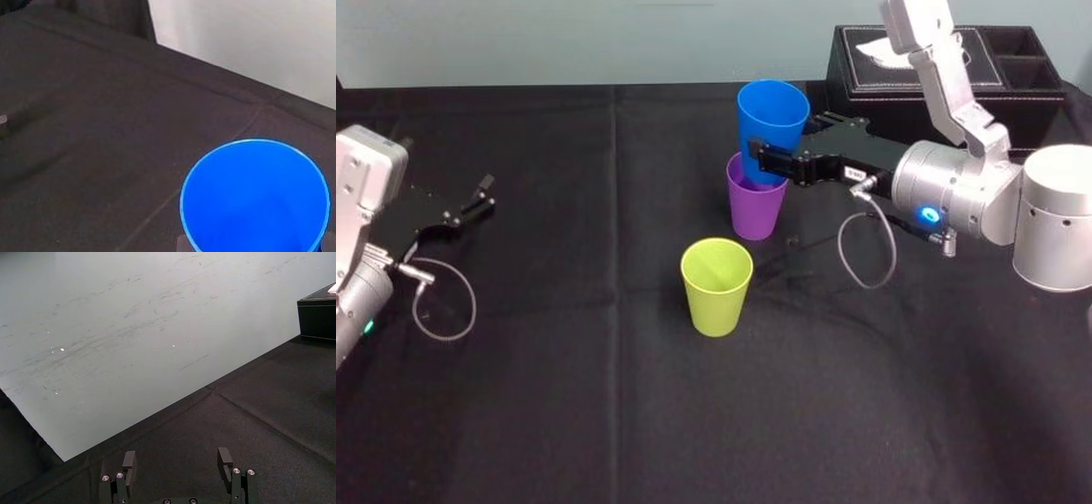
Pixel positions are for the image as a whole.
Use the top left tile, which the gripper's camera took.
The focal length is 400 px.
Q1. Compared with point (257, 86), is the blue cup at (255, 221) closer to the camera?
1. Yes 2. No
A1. 1.

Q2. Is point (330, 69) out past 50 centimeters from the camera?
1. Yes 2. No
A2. 1.

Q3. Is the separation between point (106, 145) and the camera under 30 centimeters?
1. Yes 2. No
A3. 2.

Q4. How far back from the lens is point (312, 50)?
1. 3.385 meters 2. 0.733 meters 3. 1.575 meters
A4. 2.

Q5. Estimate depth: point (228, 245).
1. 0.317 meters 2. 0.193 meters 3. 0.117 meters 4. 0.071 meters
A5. 2.

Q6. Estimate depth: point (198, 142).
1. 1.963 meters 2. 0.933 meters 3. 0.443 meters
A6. 3.

